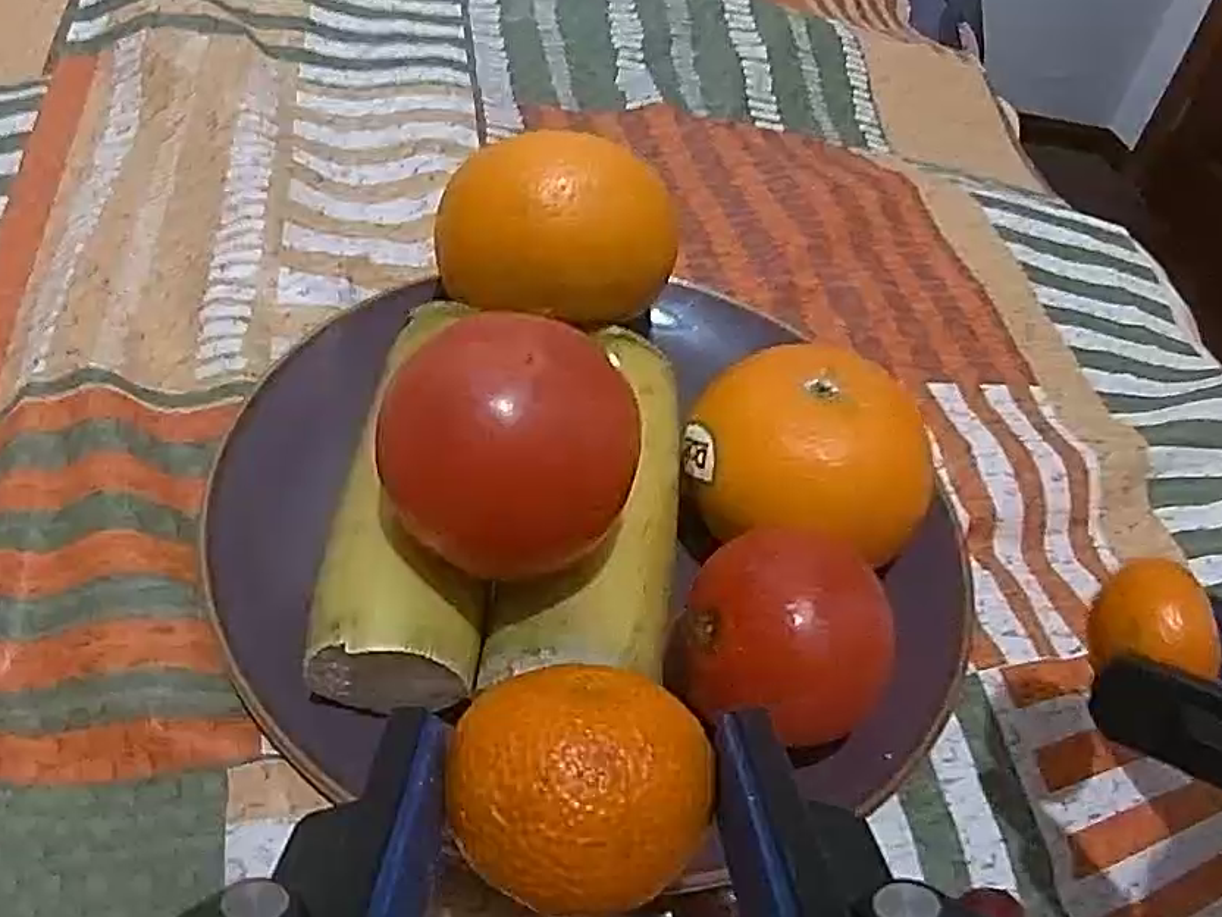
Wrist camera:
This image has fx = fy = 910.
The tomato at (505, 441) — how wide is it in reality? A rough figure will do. The tomato at (505, 441): about 5 centimetres.
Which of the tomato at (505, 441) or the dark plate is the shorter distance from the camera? The tomato.
